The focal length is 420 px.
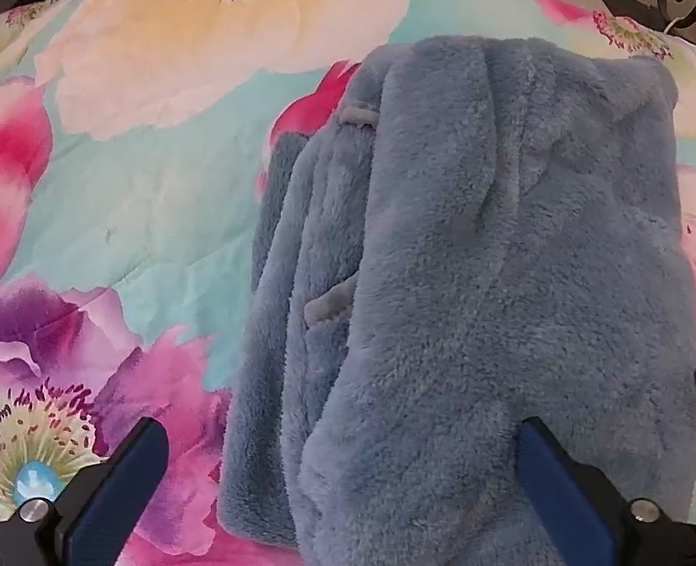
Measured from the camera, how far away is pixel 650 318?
0.114 metres

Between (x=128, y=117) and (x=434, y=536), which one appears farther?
(x=128, y=117)

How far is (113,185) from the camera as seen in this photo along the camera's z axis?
0.193 meters

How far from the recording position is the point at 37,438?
148 mm

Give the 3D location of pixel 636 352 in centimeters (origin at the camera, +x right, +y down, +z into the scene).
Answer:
(9.1, 2.0, 10.9)

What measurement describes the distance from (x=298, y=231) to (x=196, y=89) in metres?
0.123

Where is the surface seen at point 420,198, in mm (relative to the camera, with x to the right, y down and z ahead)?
(20, -23, 111)

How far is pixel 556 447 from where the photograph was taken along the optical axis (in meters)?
0.088

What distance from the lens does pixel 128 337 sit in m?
0.170

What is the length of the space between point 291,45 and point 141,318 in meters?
0.174

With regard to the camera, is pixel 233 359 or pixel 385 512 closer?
pixel 385 512

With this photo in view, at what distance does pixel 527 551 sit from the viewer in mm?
95

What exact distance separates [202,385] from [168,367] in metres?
0.018

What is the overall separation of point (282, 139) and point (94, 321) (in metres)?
0.124

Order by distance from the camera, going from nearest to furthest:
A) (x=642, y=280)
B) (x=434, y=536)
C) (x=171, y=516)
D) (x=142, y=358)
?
(x=434, y=536)
(x=642, y=280)
(x=171, y=516)
(x=142, y=358)

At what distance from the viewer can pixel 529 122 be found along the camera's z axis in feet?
0.400

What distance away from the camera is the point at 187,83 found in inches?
8.32

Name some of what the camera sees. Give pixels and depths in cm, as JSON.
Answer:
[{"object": "floral quilt", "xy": [124, 213], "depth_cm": 18.9}, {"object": "folded blue fluffy garment", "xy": [467, 294], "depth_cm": 11.0}]
